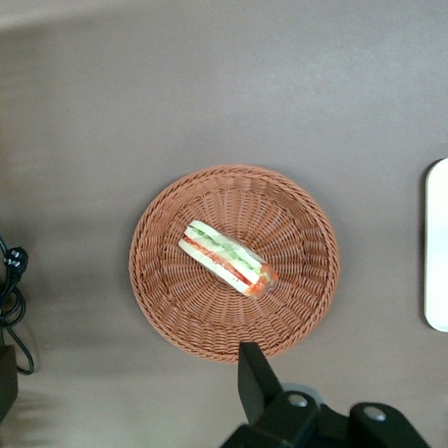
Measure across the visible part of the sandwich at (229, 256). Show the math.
Actual size ≈ 5.3 cm
Endpoints: (216, 276), (239, 243)
Size in the image = sqrt((239 - 216)^2 + (276 - 243)^2) = 40 px
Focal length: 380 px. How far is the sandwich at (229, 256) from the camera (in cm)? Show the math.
Distance = focal length * actual size / size in the image = 380 * 5.3 / 40 = 50.4 cm
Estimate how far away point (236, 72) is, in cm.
53.2
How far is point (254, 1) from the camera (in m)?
0.511
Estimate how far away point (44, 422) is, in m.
0.696
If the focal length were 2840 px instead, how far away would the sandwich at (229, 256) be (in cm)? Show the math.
Distance = focal length * actual size / size in the image = 2840 * 5.3 / 40 = 376.3 cm
